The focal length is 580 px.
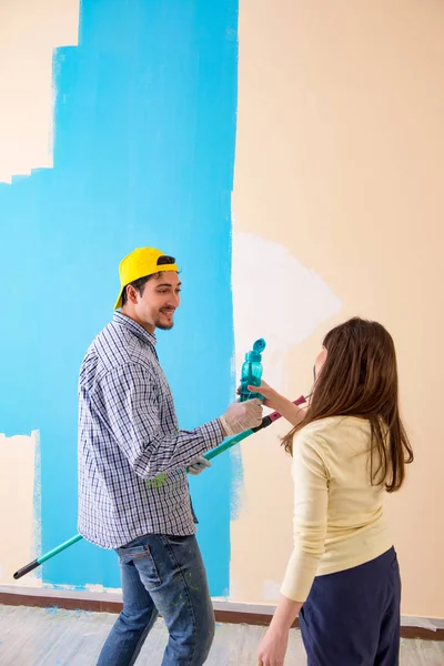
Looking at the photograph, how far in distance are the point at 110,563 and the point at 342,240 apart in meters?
1.54

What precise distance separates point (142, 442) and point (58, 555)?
128 cm

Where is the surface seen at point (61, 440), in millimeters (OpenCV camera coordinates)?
(-642, 429, 2324)

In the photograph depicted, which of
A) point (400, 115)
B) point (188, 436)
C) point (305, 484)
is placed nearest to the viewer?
point (305, 484)

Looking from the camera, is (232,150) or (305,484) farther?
(232,150)

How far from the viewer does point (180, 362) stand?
7.41ft

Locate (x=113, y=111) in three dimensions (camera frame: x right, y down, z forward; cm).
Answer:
(-42, -87, 228)

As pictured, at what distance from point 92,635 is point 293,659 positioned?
2.41 feet

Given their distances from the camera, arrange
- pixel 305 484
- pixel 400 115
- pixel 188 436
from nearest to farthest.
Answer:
1. pixel 305 484
2. pixel 188 436
3. pixel 400 115

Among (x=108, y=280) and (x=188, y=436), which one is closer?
(x=188, y=436)

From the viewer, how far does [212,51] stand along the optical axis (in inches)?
86.8

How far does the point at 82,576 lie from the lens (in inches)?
91.4

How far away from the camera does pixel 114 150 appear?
2.28 m

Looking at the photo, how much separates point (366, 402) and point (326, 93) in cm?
143

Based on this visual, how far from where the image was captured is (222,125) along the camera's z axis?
221cm

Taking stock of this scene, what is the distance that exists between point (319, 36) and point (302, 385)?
1.30 meters

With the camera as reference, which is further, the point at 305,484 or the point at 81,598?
the point at 81,598

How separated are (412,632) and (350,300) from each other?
4.06 ft

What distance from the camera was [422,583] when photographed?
2131mm

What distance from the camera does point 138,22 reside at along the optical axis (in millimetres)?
2246

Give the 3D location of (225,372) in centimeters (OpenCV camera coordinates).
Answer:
(1, 15, 224)

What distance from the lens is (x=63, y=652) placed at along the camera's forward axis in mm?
2027

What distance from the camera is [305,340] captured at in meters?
2.19
